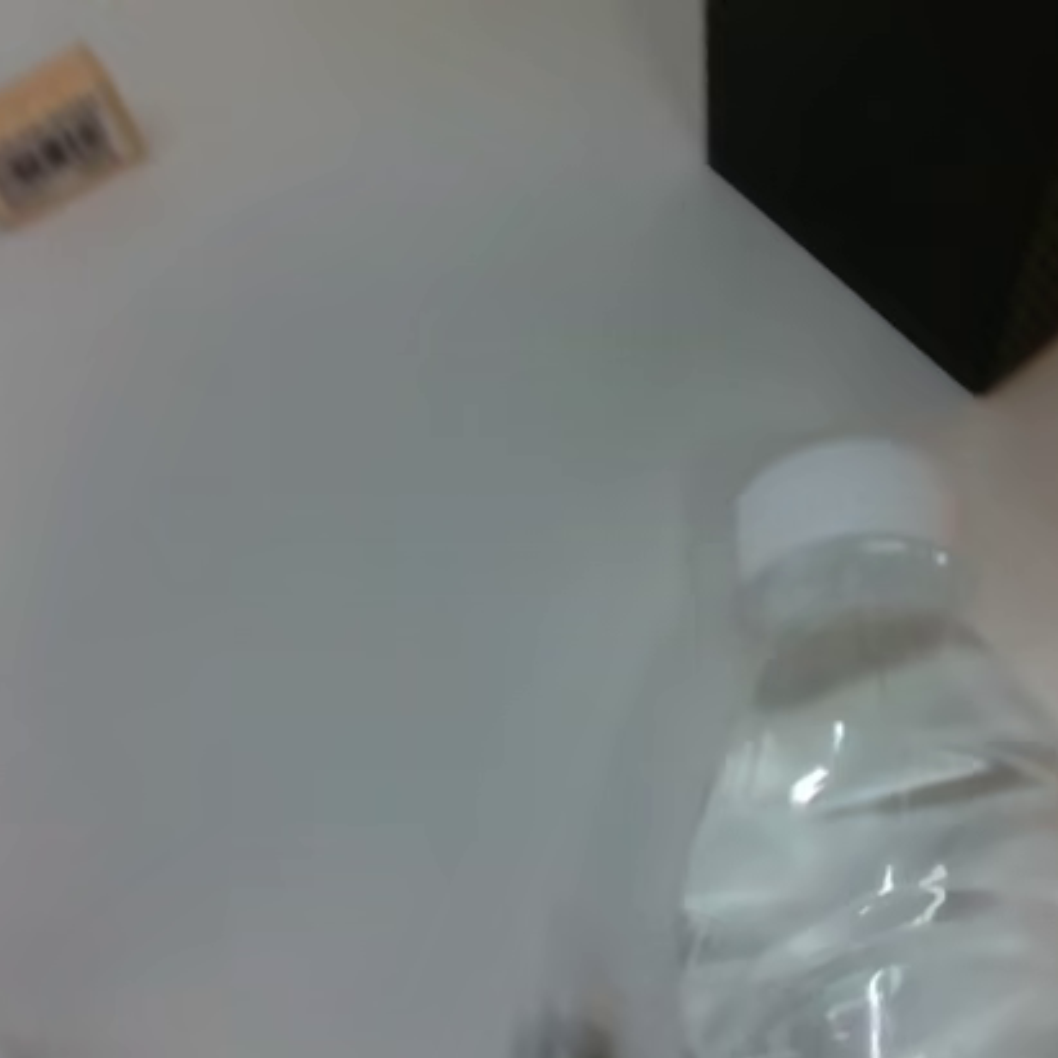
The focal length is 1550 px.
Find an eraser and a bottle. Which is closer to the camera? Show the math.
Eraser: at (42, 132), depth ~ 28.0 cm
Bottle: at (922, 902), depth ~ 16.9 cm
Depths: 16.9 < 28.0
Answer: bottle
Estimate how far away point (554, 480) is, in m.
0.261
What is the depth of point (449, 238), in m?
0.284
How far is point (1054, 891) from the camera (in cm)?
17.0
